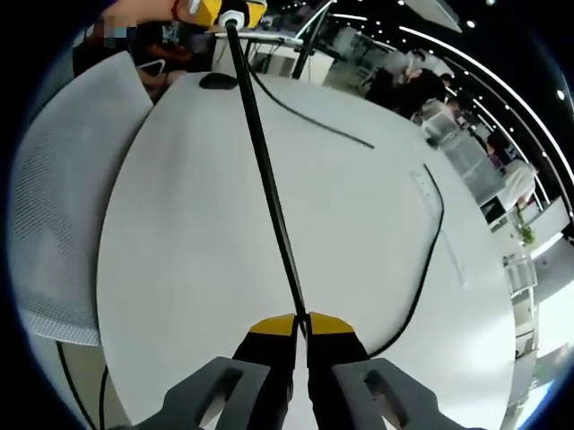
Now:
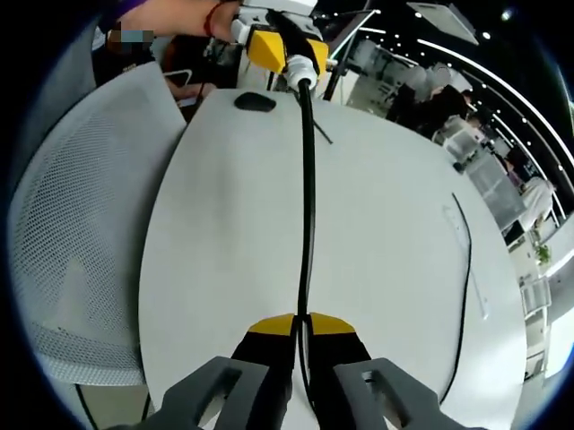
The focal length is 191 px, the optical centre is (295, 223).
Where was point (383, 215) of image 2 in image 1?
[340, 176]
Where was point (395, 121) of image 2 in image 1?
[372, 104]
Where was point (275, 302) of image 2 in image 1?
[219, 254]
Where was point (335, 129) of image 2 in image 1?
[297, 102]
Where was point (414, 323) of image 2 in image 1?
[379, 285]
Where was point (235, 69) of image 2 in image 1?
[209, 56]
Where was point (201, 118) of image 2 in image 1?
[167, 99]
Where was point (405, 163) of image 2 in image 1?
[371, 133]
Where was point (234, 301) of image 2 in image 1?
[180, 254]
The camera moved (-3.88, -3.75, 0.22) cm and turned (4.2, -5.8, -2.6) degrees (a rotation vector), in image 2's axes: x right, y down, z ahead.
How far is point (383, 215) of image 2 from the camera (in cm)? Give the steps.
Match in image 1: (340, 176)
Lens distortion: too large to triangulate
Estimated depth ≈ 28.7 cm
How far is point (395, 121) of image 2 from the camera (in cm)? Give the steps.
Match in image 1: (372, 104)
Lens distortion: too large to triangulate
Estimated depth ≈ 245.4 cm
